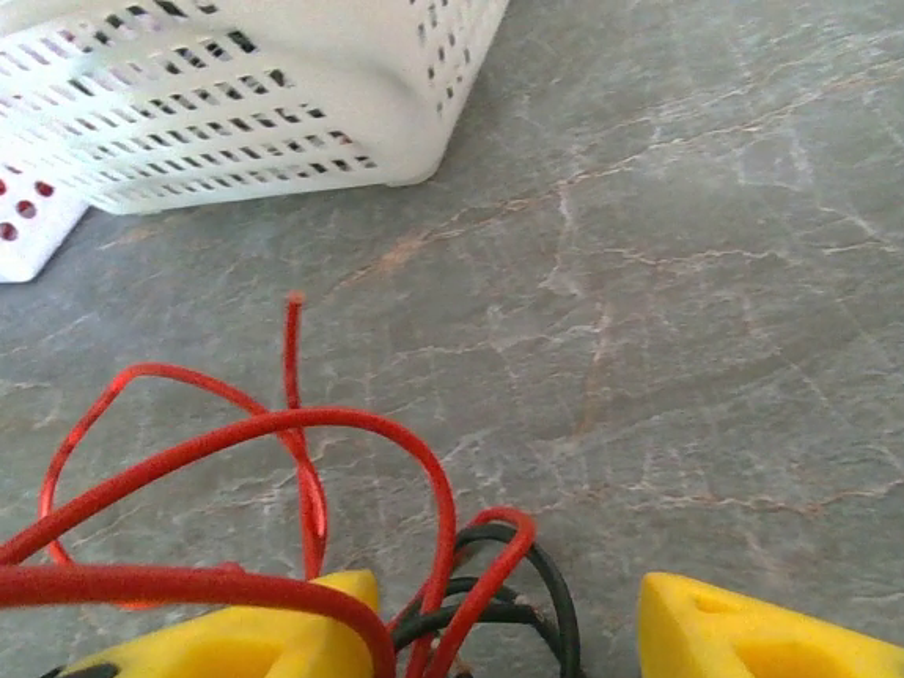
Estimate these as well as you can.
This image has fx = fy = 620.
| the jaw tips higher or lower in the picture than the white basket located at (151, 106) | lower |
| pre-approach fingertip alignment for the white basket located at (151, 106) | left: 5 in / up: 3 in |
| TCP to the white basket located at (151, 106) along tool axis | 6 in |
